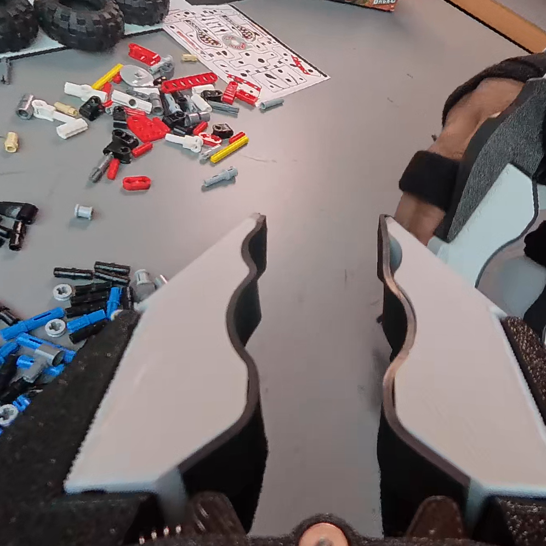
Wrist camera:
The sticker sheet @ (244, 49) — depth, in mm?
About 407 millimeters from the camera.
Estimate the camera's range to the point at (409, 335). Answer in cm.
The camera is 8.7 centimeters from the point at (409, 335).
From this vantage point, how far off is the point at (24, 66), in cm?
About 31.5 centimeters from the camera.
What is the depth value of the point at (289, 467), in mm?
About 195 millimeters from the camera.
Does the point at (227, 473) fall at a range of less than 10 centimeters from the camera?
yes
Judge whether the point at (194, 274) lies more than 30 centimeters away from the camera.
no
